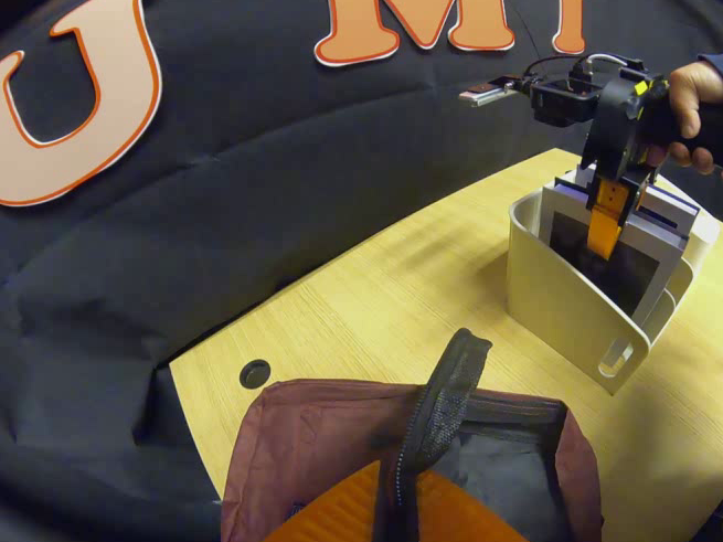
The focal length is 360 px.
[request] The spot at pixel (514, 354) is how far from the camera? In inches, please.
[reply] The depth is 17.4in.
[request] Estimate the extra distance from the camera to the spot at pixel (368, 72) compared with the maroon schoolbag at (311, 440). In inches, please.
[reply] By about 3.4in.
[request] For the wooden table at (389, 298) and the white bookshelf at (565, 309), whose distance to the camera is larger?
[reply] The farther one is the wooden table.
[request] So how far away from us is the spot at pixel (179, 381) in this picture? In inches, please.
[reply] Its depth is about 21.0in.
